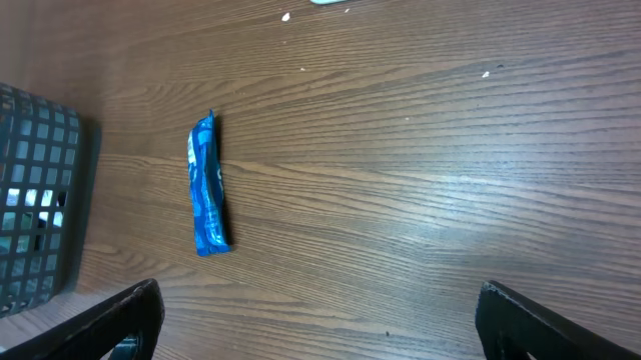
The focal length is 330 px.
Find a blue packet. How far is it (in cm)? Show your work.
Position in the image: (205, 179)
Endpoints: (197, 123), (214, 253)
Size in the image = sqrt((214 - 197)^2 + (253 - 123)^2) = 131 px
Actual size: about 18.4 cm
Depth = focal length * actual size / size in the image = 330 * 18.4 / 131 = 46.4 cm
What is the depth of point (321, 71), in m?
0.413
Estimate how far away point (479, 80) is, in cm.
32.8
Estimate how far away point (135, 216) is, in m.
0.540
